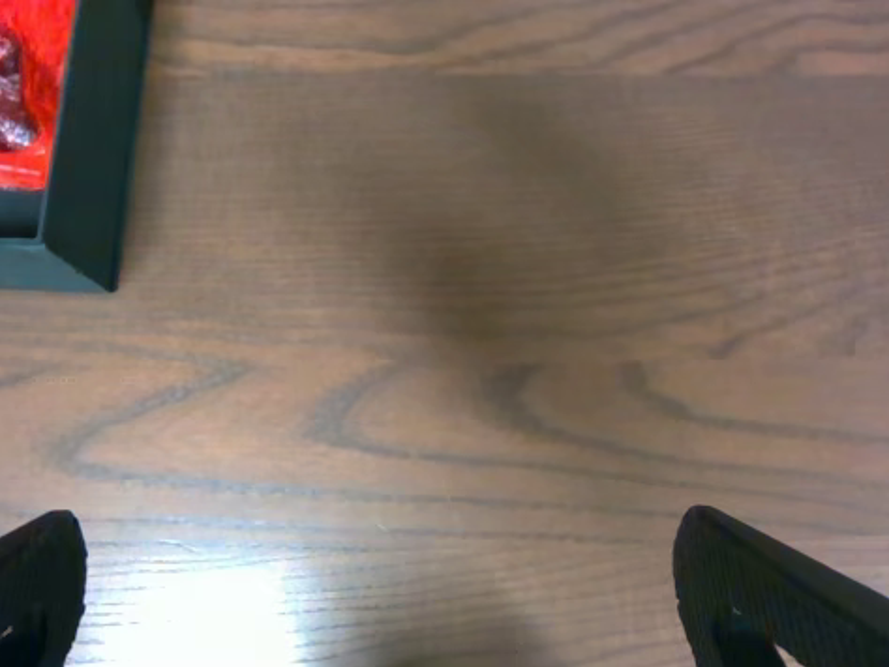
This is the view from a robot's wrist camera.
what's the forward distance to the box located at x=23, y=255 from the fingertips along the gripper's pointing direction 188 mm
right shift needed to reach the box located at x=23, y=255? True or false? false
